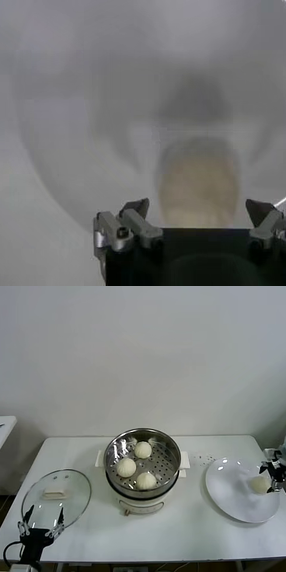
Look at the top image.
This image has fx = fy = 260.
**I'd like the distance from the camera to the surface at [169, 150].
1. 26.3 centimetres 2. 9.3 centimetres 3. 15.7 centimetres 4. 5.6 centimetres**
1

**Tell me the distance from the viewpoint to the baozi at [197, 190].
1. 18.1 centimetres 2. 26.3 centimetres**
2

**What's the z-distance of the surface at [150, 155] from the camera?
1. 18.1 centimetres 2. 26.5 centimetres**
2

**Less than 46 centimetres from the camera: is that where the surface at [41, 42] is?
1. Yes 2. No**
1

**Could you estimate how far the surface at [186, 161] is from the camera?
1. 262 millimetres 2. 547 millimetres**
1

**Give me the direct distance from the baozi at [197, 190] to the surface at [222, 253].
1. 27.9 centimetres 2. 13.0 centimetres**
2

